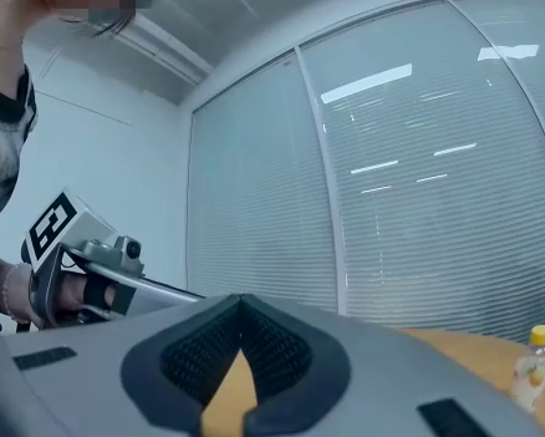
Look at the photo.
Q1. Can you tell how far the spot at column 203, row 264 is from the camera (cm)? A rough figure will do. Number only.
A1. 121

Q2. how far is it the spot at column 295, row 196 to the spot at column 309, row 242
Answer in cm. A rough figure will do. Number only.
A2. 24

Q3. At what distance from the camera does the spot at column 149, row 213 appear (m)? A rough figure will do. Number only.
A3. 1.24

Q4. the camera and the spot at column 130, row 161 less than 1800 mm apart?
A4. yep

